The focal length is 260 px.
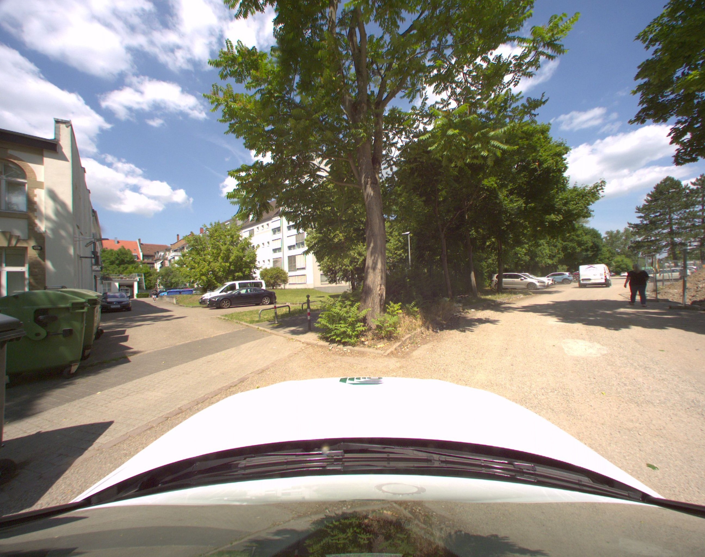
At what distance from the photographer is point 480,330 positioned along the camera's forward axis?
685 centimetres

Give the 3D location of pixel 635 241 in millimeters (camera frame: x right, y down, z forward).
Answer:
(55019, -7013, 52250)

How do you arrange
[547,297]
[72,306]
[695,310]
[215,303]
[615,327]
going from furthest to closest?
1. [215,303]
2. [547,297]
3. [695,310]
4. [615,327]
5. [72,306]

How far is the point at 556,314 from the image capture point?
29.1 feet

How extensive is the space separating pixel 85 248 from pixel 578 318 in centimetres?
2413

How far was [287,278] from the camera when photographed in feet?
122

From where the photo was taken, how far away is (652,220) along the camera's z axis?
47.5 m

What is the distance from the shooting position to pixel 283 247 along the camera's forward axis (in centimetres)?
4236

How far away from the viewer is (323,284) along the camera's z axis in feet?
127

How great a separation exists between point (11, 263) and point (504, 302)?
22063 mm

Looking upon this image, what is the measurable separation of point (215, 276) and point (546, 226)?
30.3 meters

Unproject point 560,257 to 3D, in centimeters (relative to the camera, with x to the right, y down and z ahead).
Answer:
(3364, -314, 4366)

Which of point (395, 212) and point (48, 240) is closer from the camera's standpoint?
point (395, 212)

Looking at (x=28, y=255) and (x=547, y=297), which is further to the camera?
(x=547, y=297)

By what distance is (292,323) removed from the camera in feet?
29.8

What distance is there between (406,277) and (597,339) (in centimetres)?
520

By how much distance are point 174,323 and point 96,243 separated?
889 centimetres

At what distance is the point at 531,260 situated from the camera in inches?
1279

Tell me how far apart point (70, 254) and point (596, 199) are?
28.3 m

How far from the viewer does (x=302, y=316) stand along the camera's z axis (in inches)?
437

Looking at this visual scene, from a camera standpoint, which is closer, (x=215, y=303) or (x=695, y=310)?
(x=695, y=310)

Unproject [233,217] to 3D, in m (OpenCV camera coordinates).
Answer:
(-3.72, -1.77, 7.92)

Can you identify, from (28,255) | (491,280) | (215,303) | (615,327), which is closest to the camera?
(615,327)
